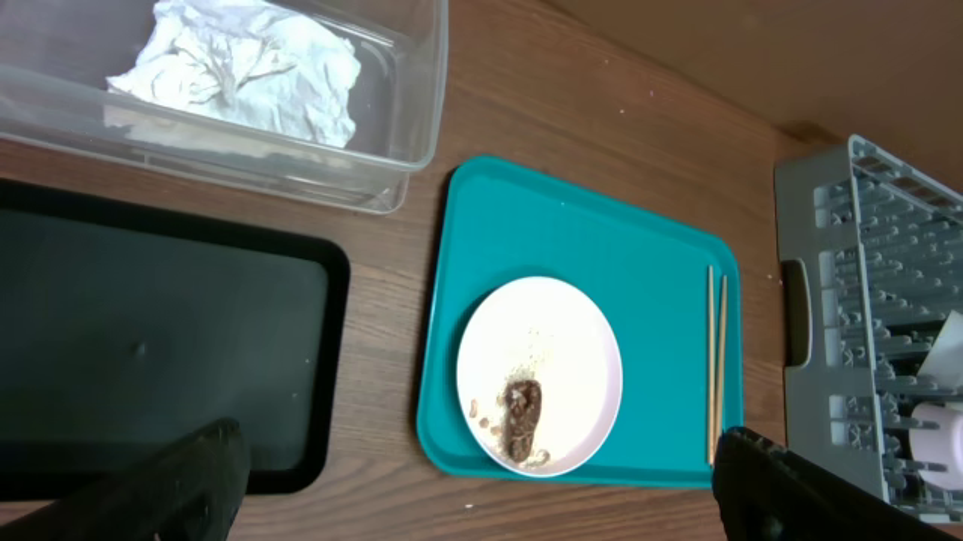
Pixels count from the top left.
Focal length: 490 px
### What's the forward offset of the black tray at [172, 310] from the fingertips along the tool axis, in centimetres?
Something like 23.6 centimetres.

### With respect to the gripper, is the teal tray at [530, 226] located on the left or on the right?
That's right.

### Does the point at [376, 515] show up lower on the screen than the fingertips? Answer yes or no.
Yes.

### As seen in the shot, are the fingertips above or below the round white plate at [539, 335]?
The fingertips appear below the round white plate at [539, 335] in the shot.

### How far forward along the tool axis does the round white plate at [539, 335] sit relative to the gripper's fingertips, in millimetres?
Roughly 335 millimetres.

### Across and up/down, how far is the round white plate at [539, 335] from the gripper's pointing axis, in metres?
It's 0.055 metres right and 0.197 metres down in the gripper's frame.

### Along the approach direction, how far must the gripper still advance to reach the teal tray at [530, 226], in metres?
0.411 metres.

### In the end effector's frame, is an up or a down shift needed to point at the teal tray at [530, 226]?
To aim directly at the teal tray at [530, 226], the end effector must shift, in its own frame, down.

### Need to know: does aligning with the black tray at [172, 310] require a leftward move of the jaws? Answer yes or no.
Yes

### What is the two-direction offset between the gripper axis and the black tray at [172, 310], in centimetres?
In the tool frame, pointing the fingers straight at the black tray at [172, 310] calls for a shift of 22.8 centimetres left and 11.0 centimetres down.

